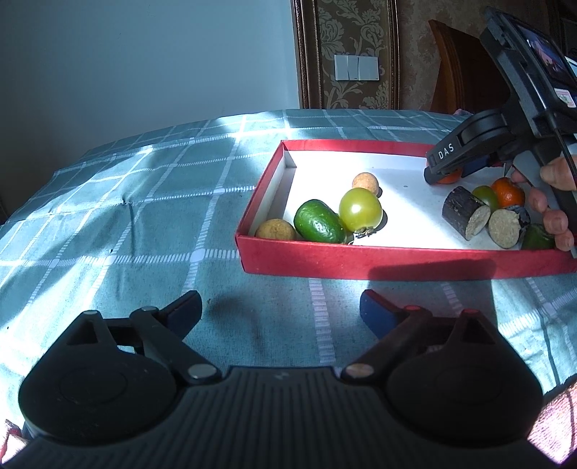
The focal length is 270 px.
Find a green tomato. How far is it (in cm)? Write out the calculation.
Position in the image: (359, 207)
Opposite edges: (343, 197), (377, 226)
Apparent span = sqrt((377 - 343)**2 + (226 - 197)**2) = 45 px
Real span ~ 3.5 cm
Depth = focal length * real span / apparent span = 270 * 3.5 / 45 = 21.0 cm
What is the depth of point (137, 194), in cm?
31.1
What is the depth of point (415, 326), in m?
0.080
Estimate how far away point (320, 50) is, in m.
0.699
